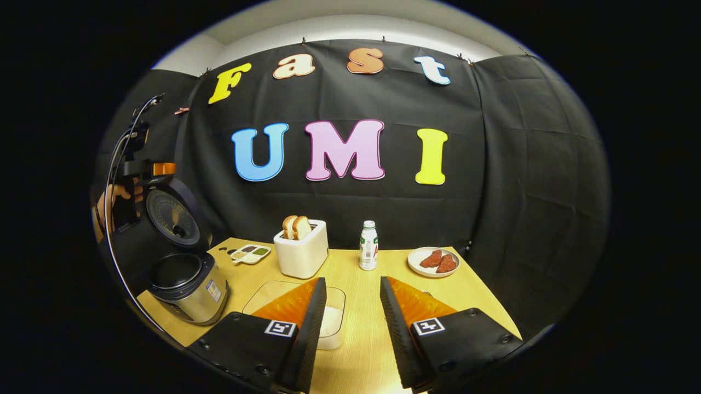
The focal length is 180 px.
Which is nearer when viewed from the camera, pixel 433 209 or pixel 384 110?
pixel 384 110

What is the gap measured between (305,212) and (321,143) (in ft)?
1.215

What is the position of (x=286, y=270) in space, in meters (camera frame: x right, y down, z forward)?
(-0.223, 0.260, 0.515)

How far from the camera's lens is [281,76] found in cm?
66.8

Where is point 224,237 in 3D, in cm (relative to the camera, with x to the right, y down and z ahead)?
(-76.6, 24.5, 82.3)

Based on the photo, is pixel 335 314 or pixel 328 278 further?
pixel 328 278

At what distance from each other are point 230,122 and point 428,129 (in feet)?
3.436

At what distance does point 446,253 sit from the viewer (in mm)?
643

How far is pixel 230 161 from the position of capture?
0.744 m

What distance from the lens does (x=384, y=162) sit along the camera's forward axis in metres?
0.780

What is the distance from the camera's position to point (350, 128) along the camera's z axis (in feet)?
2.442

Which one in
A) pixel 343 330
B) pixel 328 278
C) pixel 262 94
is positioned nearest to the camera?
pixel 343 330

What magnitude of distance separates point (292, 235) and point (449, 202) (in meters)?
0.768

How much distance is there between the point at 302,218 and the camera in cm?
55.8

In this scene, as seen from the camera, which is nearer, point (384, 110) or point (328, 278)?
point (328, 278)

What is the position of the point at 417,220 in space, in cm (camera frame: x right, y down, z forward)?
(31.7, 10.7, 84.0)

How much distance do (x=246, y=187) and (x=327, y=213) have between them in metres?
0.446

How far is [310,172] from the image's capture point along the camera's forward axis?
77.7cm

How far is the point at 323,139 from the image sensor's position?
749 mm

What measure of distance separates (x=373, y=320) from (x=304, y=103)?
990mm

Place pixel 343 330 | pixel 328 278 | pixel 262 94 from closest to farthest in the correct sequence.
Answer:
pixel 343 330 → pixel 328 278 → pixel 262 94

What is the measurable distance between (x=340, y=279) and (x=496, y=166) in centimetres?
99.5

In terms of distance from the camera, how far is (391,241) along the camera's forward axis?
0.859 metres
